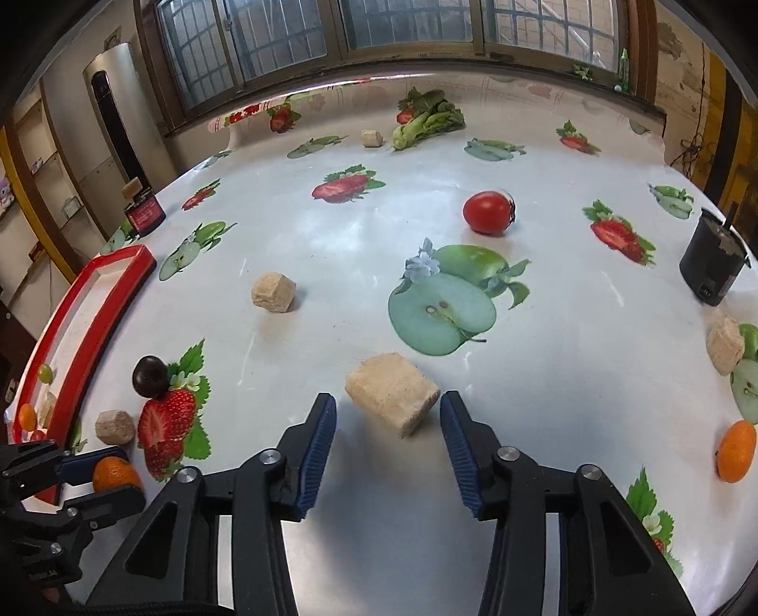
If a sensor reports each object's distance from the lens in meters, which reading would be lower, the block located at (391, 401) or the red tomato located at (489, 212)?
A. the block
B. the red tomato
A
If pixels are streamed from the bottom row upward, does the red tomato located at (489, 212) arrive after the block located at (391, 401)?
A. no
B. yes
B
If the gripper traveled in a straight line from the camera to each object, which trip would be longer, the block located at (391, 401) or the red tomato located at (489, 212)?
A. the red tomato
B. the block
A
